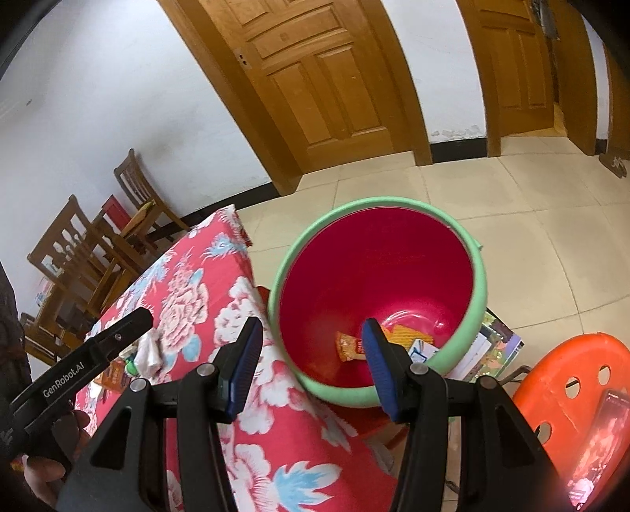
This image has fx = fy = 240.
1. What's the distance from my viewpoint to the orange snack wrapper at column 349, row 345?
38.7cm
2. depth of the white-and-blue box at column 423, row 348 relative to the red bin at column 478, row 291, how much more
17.3cm
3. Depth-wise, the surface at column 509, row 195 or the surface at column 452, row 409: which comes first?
the surface at column 452, row 409
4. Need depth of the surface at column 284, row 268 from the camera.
31.7cm
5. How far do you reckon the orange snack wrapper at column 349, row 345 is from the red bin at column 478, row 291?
26.3cm
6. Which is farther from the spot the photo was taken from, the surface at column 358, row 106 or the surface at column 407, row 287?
the surface at column 358, row 106
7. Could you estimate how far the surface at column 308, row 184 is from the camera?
155.3cm
